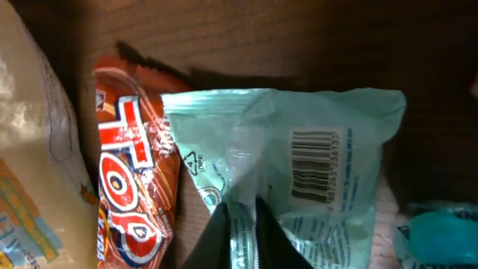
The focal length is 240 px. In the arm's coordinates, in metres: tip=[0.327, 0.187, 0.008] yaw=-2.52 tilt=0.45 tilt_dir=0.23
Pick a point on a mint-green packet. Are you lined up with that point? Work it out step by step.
Mint-green packet: pixel (328, 149)
Going straight down, the gripper lands at: (236, 222)
Error right in the picture ~ 0.030 m
Error up in the picture ~ 0.034 m
Picture right, in the arm's axes = (cos(yaw), sin(yaw)) = (cos(-2.52), sin(-2.52)) = (-0.813, -0.582)
Picture up, in the arm's axes = (-sin(yaw), cos(yaw)) = (0.582, -0.813)
Move = error right * picture right + error up * picture up = 0.030 * (-0.813, -0.582) + 0.034 * (0.582, -0.813) = (-0.005, -0.045) m
Target = tip + move = (0.327, 0.187) + (-0.005, -0.045) = (0.322, 0.142) m
Length of the move = sqrt((-0.005)**2 + (-0.045)**2) = 0.045 m
Lined up (within 0.02 m)? 0.045 >= 0.02, so no
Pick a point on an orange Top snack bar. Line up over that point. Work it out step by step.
Orange Top snack bar: pixel (134, 186)
Going straight down, the gripper lands at: (236, 222)
Error right in the picture ~ -0.052 m
Error up in the picture ~ 0.004 m
Picture right, in the arm's axes = (cos(yaw), sin(yaw)) = (cos(-2.52), sin(-2.52)) = (-0.813, -0.582)
Picture up, in the arm's axes = (-sin(yaw), cos(yaw)) = (0.582, -0.813)
Move = error right * picture right + error up * picture up = -0.052 * (-0.813, -0.582) + 0.004 * (0.582, -0.813) = (0.045, 0.027) m
Target = tip + move = (0.327, 0.187) + (0.045, 0.027) = (0.372, 0.214) m
Length of the move = sqrt(0.045**2 + 0.027**2) = 0.052 m
Lined up already (within 0.02 m)? 0.052 >= 0.02, so no
